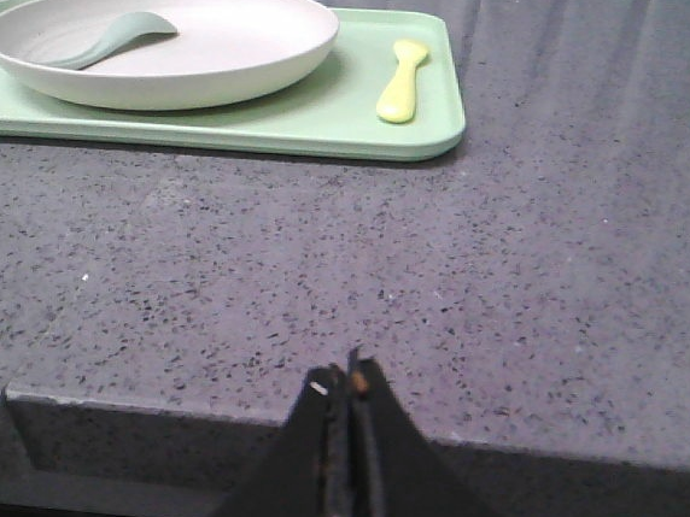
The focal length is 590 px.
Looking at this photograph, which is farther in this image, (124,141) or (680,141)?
(680,141)

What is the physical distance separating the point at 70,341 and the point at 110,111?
0.186 metres

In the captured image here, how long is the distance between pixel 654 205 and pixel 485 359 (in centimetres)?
14.2

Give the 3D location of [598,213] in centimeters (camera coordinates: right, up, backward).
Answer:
(11.5, 2.0, -27.3)

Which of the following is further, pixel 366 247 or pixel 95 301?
pixel 366 247

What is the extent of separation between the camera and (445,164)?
1.014ft

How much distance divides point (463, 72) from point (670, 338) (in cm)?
27.6

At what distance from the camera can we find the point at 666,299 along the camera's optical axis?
224mm

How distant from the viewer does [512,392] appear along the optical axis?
0.606 ft

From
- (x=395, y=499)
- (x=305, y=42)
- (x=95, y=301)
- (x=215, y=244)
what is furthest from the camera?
(x=305, y=42)

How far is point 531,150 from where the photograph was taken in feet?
1.068

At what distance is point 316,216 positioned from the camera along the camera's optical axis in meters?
0.263

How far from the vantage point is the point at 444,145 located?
30.2cm

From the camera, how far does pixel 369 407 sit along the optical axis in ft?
0.309

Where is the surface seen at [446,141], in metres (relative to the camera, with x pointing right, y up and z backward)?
(0.052, 0.059, -0.301)

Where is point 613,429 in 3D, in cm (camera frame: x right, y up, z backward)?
(7.7, -4.9, -17.5)

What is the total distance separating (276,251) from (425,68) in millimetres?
243

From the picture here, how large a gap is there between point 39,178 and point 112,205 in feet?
0.156

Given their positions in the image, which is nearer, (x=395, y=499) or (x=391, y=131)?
(x=395, y=499)

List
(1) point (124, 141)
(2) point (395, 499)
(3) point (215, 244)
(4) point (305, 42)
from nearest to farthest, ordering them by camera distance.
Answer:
1. (2) point (395, 499)
2. (3) point (215, 244)
3. (1) point (124, 141)
4. (4) point (305, 42)

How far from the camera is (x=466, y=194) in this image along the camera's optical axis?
28.4 cm

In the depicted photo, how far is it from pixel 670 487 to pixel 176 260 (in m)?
0.180

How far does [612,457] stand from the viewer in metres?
0.167
